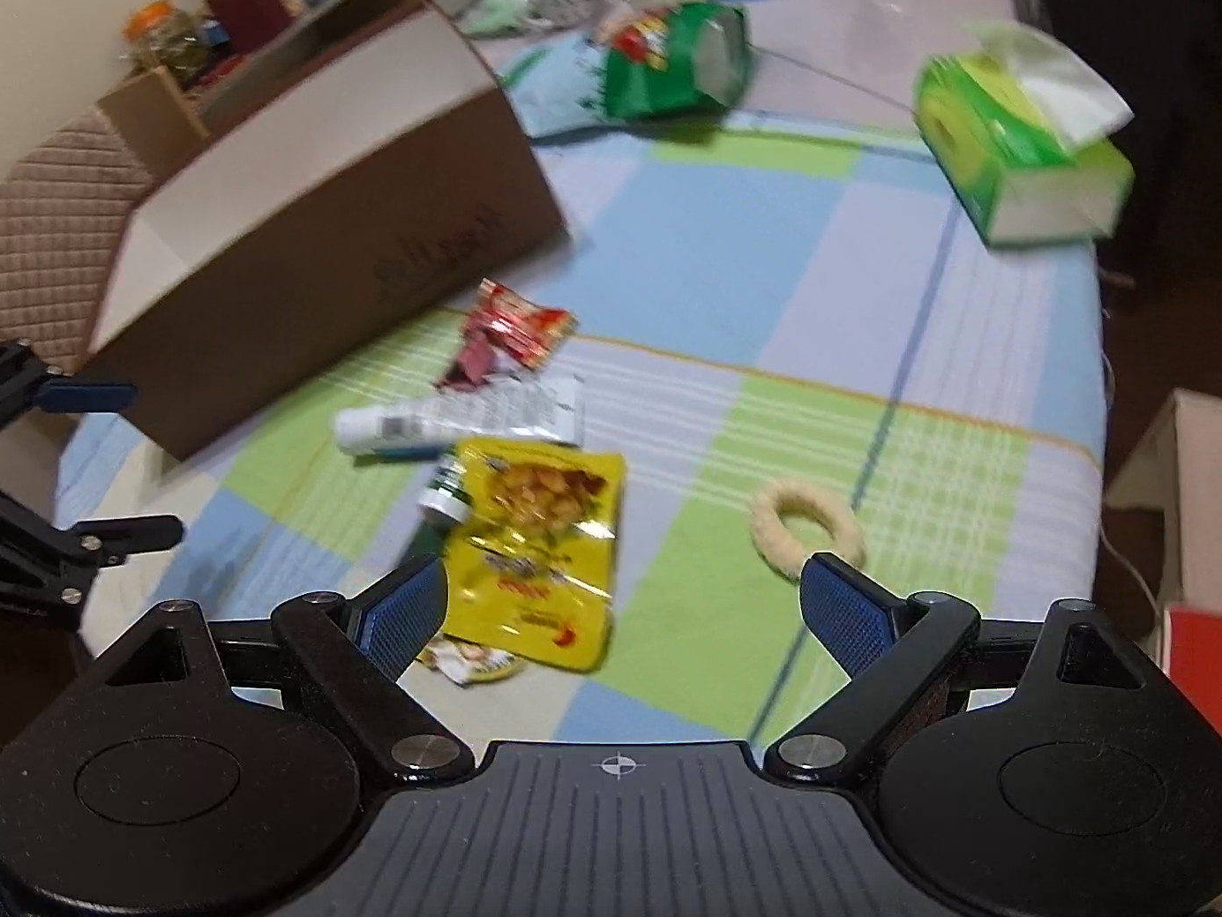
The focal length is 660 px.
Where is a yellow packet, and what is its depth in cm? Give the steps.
Location: (528, 563)
Edge pixels: (446, 545), (613, 562)
Span in the image = √((613 − 446)² + (562 − 545)²) = 168 px
Physical span ≈ 7.7 cm
Distance from the camera = focal length × physical span ÷ span in the image = 660 × 7.7 ÷ 168 = 30.2 cm
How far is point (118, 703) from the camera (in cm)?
5.3
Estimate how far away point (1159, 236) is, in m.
1.11
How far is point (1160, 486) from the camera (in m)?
0.75
